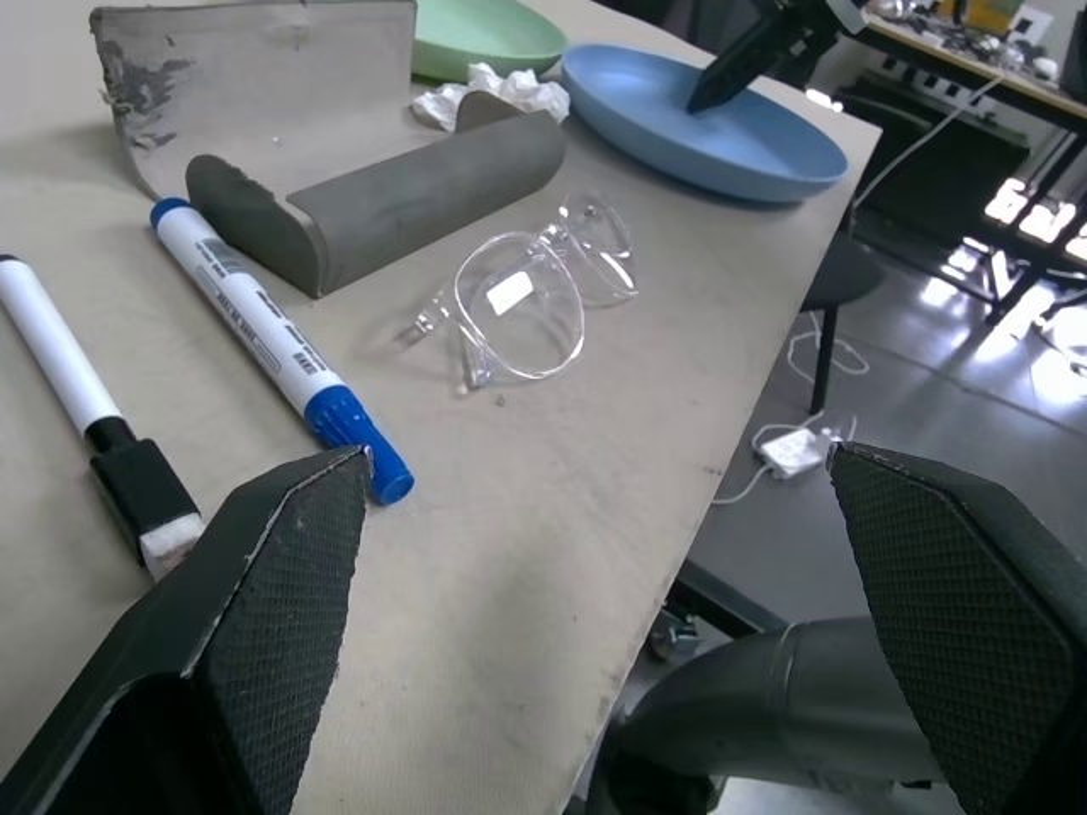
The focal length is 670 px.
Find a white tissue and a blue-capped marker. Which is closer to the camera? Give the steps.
White tissue: pixel (530, 94), depth: about 27.6 cm
Blue-capped marker: pixel (318, 394), depth: about 13.5 cm
Depths: 13.5 < 27.6
Closer to the camera: blue-capped marker
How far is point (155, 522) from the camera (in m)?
0.096
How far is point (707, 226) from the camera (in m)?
0.282
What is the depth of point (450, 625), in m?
0.113
